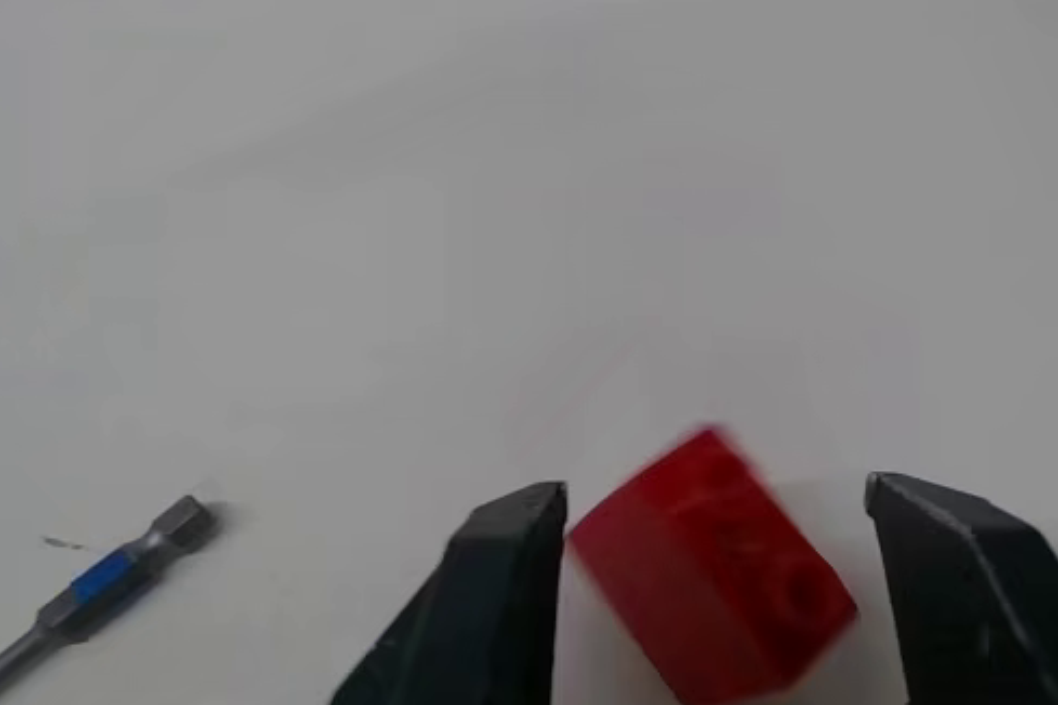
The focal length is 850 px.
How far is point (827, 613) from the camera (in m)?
0.095
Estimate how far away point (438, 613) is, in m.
0.070
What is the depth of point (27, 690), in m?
0.106
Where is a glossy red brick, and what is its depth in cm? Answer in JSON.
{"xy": [715, 563], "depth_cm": 9.6}
